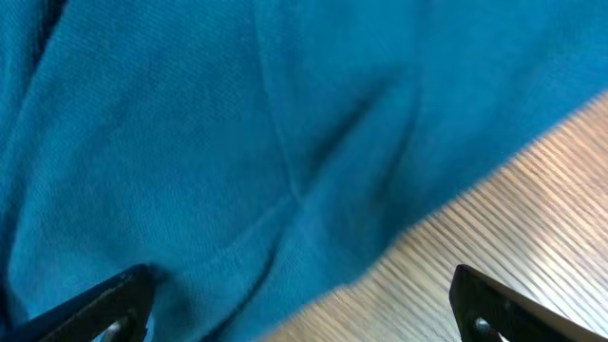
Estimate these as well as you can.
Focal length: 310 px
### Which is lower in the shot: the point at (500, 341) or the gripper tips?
the point at (500, 341)

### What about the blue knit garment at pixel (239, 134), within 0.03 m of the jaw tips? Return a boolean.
false

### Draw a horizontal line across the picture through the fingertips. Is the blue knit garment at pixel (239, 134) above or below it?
above

